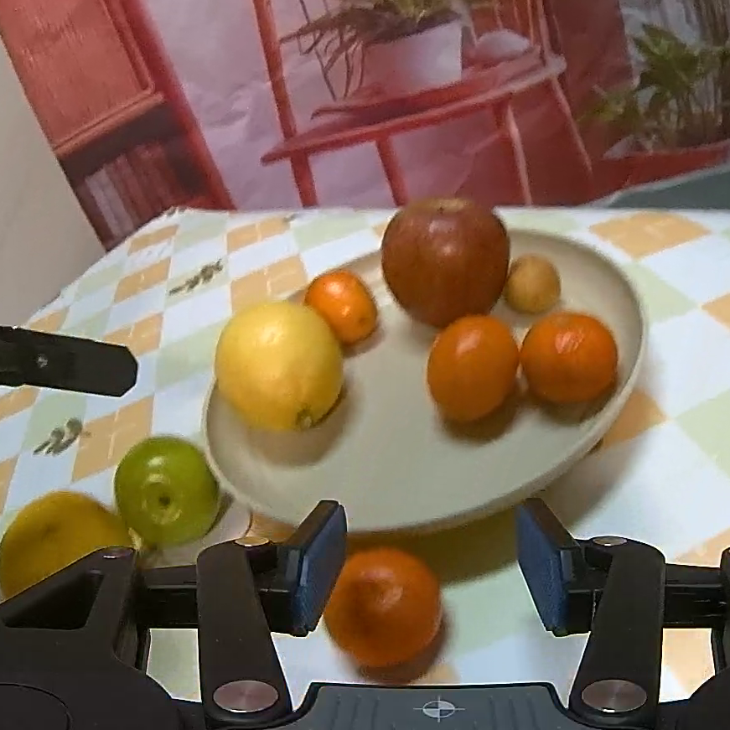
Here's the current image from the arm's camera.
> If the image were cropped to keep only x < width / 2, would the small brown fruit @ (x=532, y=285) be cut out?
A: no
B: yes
B
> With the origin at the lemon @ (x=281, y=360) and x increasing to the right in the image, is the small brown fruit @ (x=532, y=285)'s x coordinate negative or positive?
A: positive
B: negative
A
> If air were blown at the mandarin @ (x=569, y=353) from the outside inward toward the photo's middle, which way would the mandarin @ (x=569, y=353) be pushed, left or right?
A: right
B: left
B
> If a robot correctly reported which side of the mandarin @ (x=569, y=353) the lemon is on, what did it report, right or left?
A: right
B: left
B
